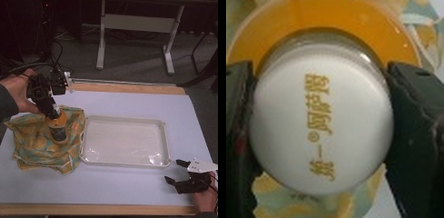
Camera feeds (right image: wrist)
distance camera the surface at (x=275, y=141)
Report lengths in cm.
9.2
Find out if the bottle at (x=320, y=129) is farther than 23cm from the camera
no
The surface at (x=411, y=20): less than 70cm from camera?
yes
